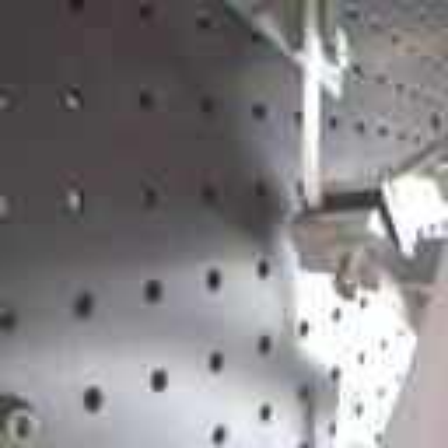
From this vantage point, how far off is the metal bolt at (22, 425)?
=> 9.8 cm.
